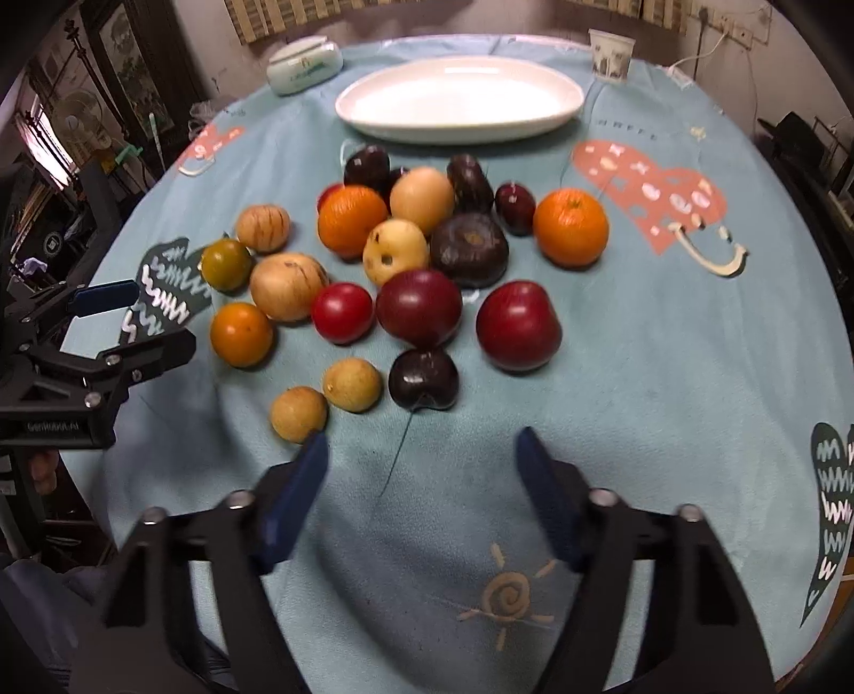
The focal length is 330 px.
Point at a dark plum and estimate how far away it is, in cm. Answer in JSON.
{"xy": [424, 379], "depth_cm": 14.0}
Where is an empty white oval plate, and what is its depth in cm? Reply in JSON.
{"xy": [458, 99], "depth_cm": 28.3}
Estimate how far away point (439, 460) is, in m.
0.143
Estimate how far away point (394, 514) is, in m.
0.134
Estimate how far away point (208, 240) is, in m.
0.242
